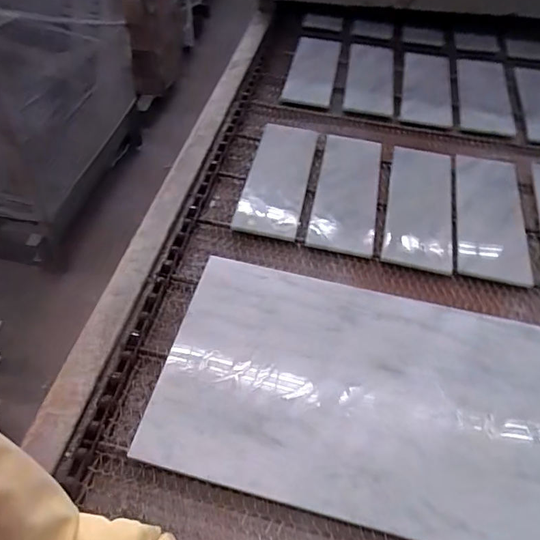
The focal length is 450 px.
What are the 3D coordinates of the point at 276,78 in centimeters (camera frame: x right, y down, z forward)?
(0.8, -41.9, 102.2)

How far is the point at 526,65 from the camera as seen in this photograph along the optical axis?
1189mm

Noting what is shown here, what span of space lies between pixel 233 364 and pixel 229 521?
0.17 m

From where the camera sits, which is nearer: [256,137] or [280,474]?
[280,474]

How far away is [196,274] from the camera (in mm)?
654

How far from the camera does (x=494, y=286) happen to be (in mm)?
702

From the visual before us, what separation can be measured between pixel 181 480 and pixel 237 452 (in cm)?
6.8

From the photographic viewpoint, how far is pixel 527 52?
4.129 feet

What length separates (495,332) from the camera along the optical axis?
24.33 inches

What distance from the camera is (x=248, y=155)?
0.85 metres

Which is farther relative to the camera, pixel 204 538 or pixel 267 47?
pixel 267 47

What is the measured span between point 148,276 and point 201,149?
307 mm

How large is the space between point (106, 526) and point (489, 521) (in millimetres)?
377

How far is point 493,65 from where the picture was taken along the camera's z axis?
3.883ft

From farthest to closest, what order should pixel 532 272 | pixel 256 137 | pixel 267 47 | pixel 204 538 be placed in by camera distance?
pixel 267 47, pixel 256 137, pixel 532 272, pixel 204 538

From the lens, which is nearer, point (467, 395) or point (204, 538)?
point (204, 538)

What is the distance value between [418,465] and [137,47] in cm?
206.8

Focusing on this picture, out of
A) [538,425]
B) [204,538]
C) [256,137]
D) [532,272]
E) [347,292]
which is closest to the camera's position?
[204,538]

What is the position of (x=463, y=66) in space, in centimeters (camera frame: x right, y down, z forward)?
(46.5, -49.0, 116.8)

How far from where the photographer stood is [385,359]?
57.1cm

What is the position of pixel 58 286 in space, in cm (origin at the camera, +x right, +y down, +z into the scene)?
(-77.3, 6.2, 156.5)

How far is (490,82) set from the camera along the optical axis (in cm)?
112.2

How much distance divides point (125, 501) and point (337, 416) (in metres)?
0.25
